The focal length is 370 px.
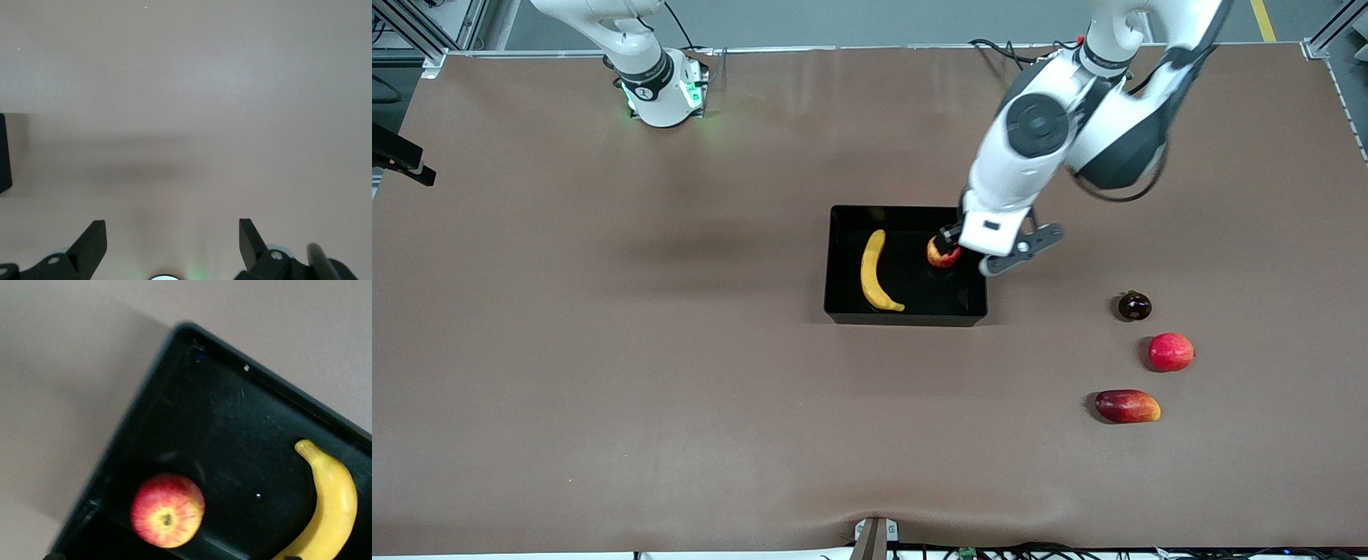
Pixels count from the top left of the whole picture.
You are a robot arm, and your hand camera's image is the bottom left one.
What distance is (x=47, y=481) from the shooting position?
41.7 cm

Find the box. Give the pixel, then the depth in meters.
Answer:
[175,395], 0.388 meters

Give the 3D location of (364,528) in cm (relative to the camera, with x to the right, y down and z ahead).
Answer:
(20.3, 12.2, 40.2)

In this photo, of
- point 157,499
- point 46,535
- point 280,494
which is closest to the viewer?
point 157,499

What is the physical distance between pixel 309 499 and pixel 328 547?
55 mm

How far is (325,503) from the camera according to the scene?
0.37 metres

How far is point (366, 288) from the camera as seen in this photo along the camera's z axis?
0.36 meters

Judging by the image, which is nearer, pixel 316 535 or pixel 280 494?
pixel 316 535

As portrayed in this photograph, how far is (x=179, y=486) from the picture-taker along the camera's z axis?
1.152 feet

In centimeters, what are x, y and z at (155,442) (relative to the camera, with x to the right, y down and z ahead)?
(-3.4, 2.4, 39.9)

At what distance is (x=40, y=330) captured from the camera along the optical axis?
1.262 feet

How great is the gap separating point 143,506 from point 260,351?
192 mm

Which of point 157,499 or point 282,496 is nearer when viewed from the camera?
point 157,499

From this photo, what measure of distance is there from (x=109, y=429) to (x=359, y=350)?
0.27m

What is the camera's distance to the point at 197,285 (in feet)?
1.20

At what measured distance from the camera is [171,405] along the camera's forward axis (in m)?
0.39

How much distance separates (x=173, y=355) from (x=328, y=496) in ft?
0.69

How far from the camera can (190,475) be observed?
404 mm
